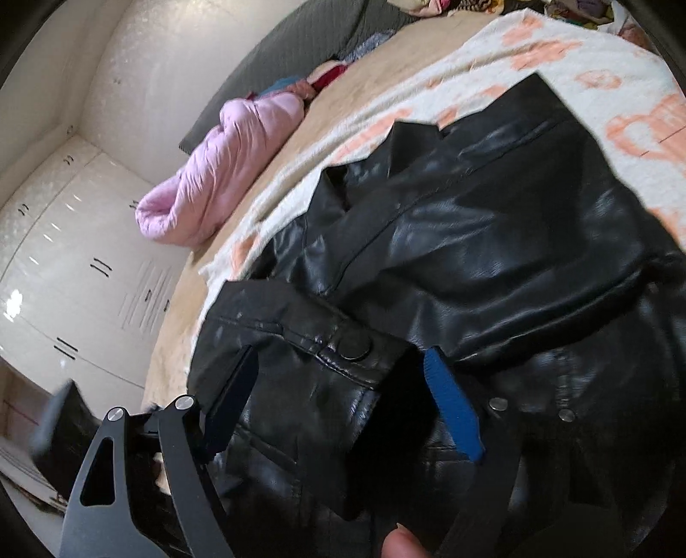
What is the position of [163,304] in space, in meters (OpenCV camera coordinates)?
(-1.602, 0.204, 1.988)

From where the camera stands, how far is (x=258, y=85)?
145.6cm

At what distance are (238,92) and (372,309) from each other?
2.112m

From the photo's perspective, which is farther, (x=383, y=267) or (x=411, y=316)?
(x=383, y=267)

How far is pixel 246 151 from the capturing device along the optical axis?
87.4 cm

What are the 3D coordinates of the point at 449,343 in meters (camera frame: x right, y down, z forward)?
(0.056, 0.032, 0.126)

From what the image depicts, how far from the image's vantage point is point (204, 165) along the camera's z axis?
84.0 centimetres

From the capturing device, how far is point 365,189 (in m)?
0.284

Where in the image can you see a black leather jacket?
(514, 240)

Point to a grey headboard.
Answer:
(300,47)

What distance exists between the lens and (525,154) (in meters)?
0.118

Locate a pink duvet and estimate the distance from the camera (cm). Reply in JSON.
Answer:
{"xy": [223, 171], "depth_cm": 87.0}

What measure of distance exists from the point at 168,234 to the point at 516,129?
115.7cm

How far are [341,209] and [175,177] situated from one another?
1.163 meters

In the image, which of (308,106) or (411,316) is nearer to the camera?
(411,316)

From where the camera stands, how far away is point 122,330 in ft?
5.194

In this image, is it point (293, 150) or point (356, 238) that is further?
point (293, 150)

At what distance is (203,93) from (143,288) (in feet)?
5.829

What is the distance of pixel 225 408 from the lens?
0.264 ft

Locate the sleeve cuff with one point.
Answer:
[326,356]

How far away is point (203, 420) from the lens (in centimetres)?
6.9
